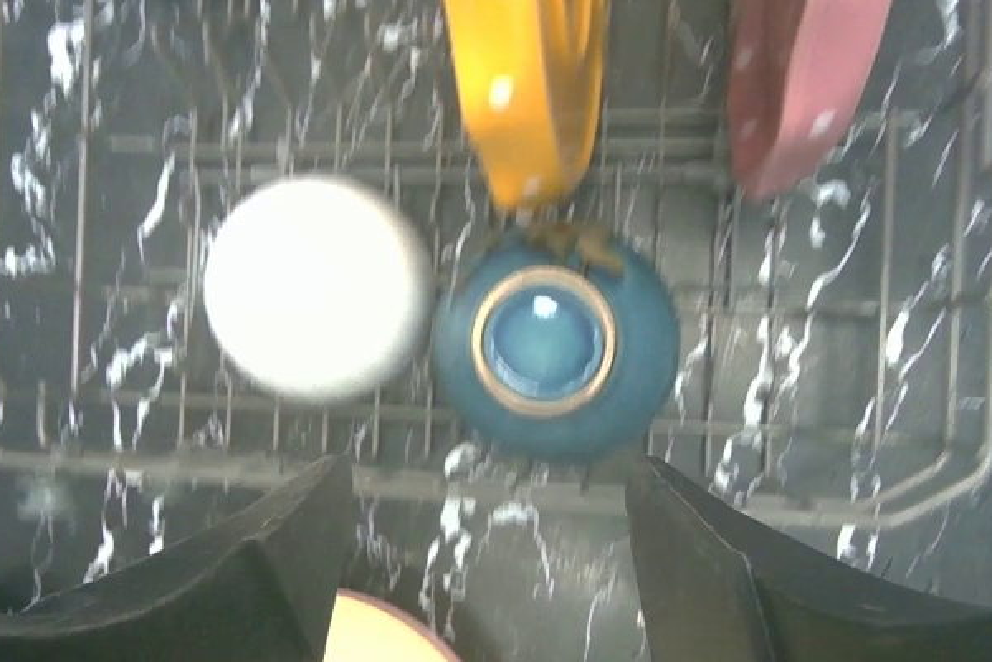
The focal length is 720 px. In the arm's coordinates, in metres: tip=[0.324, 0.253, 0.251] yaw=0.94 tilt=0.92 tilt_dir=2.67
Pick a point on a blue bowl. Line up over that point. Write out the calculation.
Blue bowl: pixel (556, 330)
Where the gripper would land: (566, 434)
Offset right in the image ~ -0.002 m
Offset up in the image ~ 0.044 m
Image right, in the arm's axes = (cos(yaw), sin(yaw)) = (cos(0.94), sin(0.94)) = (0.590, 0.808)
Image up, in the arm's axes = (-sin(yaw), cos(yaw)) = (-0.808, 0.590)
Move = offset right * image right + offset up * image up = -0.002 * (0.590, 0.808) + 0.044 * (-0.808, 0.590) = (-0.037, 0.024) m
Target = tip + move = (0.324, 0.253) + (-0.037, 0.024) = (0.287, 0.277) m
Length of the move = sqrt((-0.037)**2 + 0.024**2) = 0.044 m
Already lined up (within 0.02 m)? 0.044 >= 0.02, so no
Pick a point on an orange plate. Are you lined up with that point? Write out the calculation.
Orange plate: pixel (528, 19)
Where the gripper would land: (566, 434)
Offset right in the image ~ 0.000 m
Offset up in the image ~ 0.127 m
Image right, in the arm's axes = (cos(yaw), sin(yaw)) = (cos(0.94), sin(0.94)) = (0.590, 0.808)
Image up, in the arm's axes = (-sin(yaw), cos(yaw)) = (-0.808, 0.590)
Move = offset right * image right + offset up * image up = 0.000 * (0.590, 0.808) + 0.127 * (-0.808, 0.590) = (-0.103, 0.075) m
Target = tip + move = (0.324, 0.253) + (-0.103, 0.075) = (0.221, 0.328) m
Length of the move = sqrt((-0.103)**2 + 0.075**2) = 0.127 m
Lined up (within 0.02 m)? 0.127 >= 0.02, so no
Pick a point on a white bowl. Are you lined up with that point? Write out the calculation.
White bowl: pixel (318, 270)
Where the gripper would land: (566, 434)
Offset right in the image ~ -0.118 m
Offset up in the image ~ 0.077 m
Image right, in the arm's axes = (cos(yaw), sin(yaw)) = (cos(0.94), sin(0.94)) = (0.590, 0.808)
Image up, in the arm's axes = (-sin(yaw), cos(yaw)) = (-0.808, 0.590)
Move = offset right * image right + offset up * image up = -0.118 * (0.590, 0.808) + 0.077 * (-0.808, 0.590) = (-0.132, -0.050) m
Target = tip + move = (0.324, 0.253) + (-0.132, -0.050) = (0.192, 0.203) m
Length of the move = sqrt((-0.132)**2 + (-0.050)**2) = 0.141 m
Lined up (within 0.02 m)? 0.141 >= 0.02, so no
